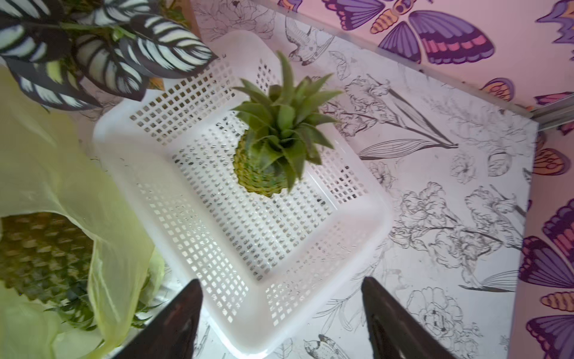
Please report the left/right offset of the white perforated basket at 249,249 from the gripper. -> 0.058 m to the left
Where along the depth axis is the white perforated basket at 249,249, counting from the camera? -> Approx. 0.344 m
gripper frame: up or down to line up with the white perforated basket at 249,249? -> Down
